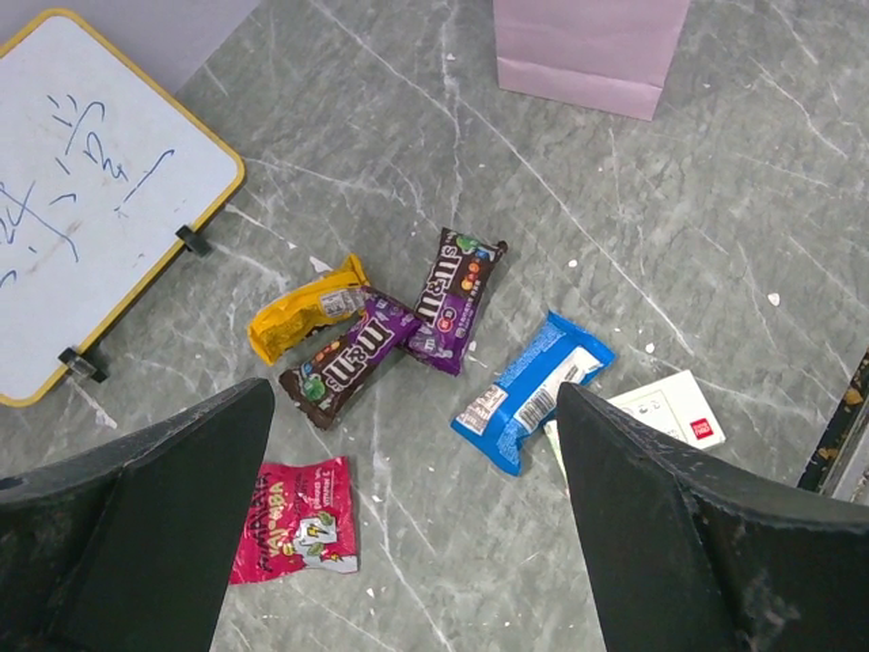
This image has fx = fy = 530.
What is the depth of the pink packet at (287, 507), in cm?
39.8
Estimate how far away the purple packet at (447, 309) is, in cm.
44.6
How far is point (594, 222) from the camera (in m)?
0.466
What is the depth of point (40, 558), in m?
0.064
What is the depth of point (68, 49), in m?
0.465
